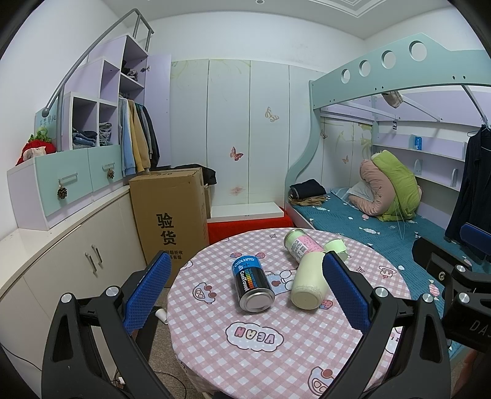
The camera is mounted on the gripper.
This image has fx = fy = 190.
the blue-black can at 252,284 real width: 2.4 inches
the pink-labelled tin at 302,244 vs the cardboard box at 168,212 closest: the pink-labelled tin
